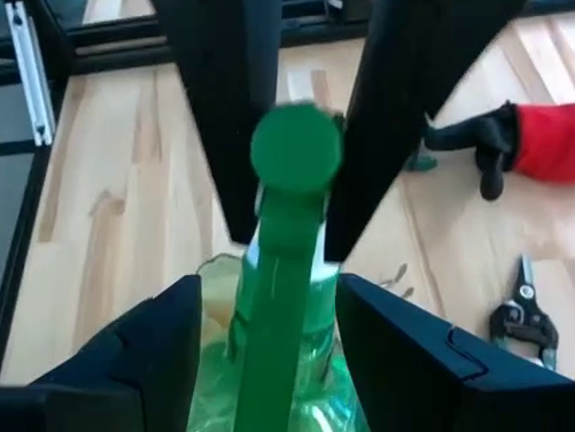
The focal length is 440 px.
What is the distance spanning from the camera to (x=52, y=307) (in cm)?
37.5

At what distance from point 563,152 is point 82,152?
18.45 inches

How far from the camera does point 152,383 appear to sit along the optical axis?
6.3cm

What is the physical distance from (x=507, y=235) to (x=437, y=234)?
0.058 metres

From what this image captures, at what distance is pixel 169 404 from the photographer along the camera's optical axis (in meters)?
0.073

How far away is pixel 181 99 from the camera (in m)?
0.499

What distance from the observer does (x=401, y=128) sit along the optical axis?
0.070 m

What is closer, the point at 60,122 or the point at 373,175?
the point at 373,175

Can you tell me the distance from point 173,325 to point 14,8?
1.687 feet

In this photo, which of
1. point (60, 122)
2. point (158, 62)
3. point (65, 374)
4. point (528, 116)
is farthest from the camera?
point (158, 62)

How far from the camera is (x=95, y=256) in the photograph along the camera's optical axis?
15.78 inches

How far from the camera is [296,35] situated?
1.709 feet

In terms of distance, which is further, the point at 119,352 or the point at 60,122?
the point at 60,122

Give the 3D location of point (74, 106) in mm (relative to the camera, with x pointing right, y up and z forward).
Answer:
(-258, 133, 503)

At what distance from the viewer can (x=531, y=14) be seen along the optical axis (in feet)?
1.756

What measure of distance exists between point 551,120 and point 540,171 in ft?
0.144

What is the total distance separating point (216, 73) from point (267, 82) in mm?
13

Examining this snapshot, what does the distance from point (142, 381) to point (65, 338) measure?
0.359 m

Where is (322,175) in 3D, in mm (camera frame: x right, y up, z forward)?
(5, 6, 70)

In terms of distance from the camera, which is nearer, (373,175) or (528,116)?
(373,175)

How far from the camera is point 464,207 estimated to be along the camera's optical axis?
0.416 m

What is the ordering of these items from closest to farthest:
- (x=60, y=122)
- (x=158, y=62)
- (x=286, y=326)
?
(x=286, y=326), (x=60, y=122), (x=158, y=62)

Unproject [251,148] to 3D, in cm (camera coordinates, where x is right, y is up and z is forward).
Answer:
(-0.6, 1.1, 7.0)
